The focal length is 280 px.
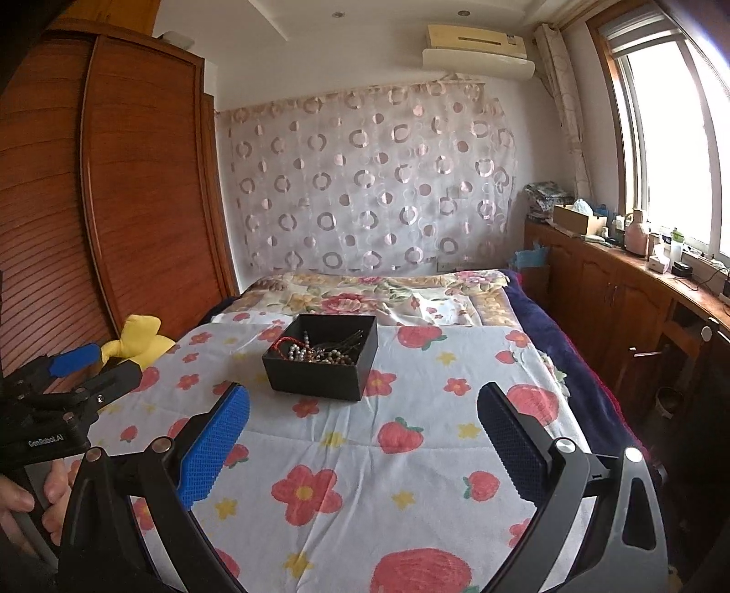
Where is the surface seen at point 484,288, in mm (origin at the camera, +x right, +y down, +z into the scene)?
(566, -88, 1234)

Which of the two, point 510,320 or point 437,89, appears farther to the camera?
point 437,89

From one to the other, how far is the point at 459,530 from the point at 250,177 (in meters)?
2.43

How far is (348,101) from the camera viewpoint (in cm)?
169.3

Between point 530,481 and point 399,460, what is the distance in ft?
0.72

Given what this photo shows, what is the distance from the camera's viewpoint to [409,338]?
460mm

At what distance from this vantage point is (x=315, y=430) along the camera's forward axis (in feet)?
0.97

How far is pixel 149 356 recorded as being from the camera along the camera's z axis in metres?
0.62

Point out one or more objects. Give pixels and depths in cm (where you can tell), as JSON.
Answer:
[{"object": "jewelry", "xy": [319, 353]}, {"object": "wardrobe", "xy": [136, 195], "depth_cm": 73.3}]

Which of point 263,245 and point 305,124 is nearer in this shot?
point 305,124

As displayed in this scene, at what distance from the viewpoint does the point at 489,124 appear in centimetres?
163.5

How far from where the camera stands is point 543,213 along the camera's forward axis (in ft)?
5.54

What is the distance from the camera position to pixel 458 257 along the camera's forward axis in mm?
2112

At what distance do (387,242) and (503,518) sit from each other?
2.10 meters

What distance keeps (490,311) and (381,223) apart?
1.28 meters

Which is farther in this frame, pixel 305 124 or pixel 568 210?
pixel 305 124

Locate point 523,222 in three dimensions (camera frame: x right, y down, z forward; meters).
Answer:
(1.285, -0.686, 1.924)

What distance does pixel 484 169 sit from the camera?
179.0cm
